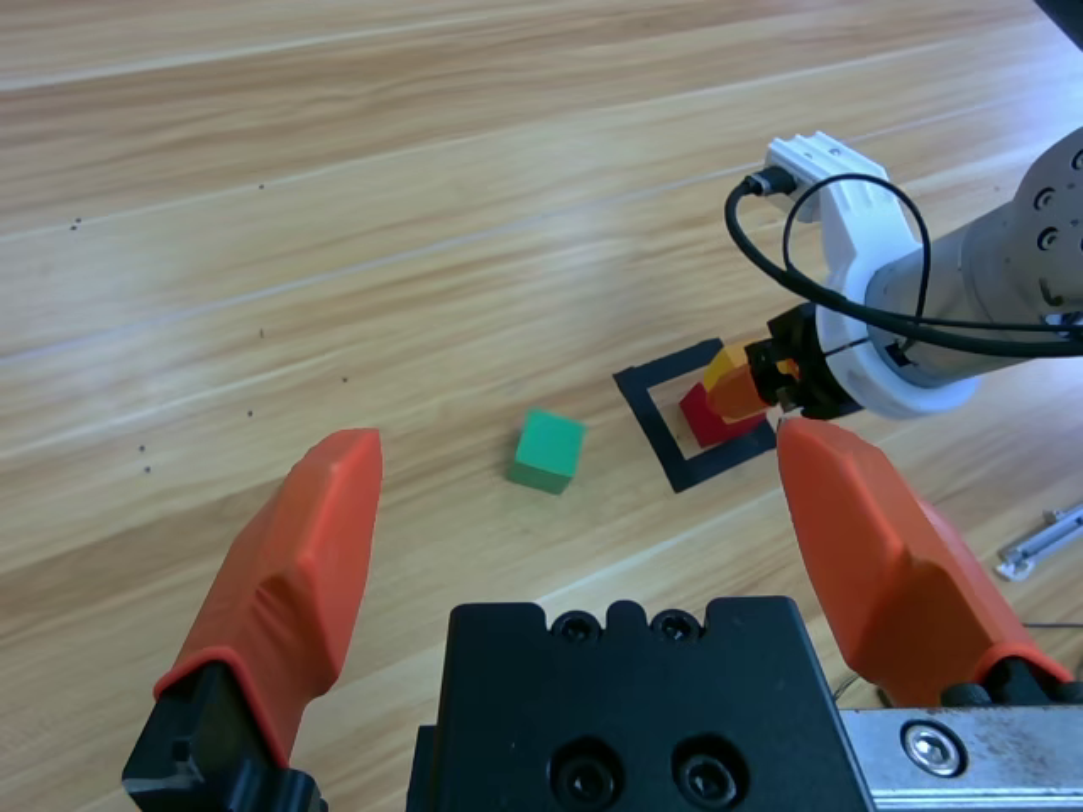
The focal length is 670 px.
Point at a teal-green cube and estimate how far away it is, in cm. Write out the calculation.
Pixel: (550, 444)
Endpoints: (536, 488), (560, 416)
Size in pixels = sqrt((560 - 536)^2 + (488 - 416)^2) = 76 px
True size: about 5.3 cm
Depth = focal length * true size / size in pixels = 670 * 5.3 / 76 = 46.7 cm
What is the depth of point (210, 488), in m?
0.43
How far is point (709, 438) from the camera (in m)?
0.51
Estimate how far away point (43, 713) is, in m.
0.37
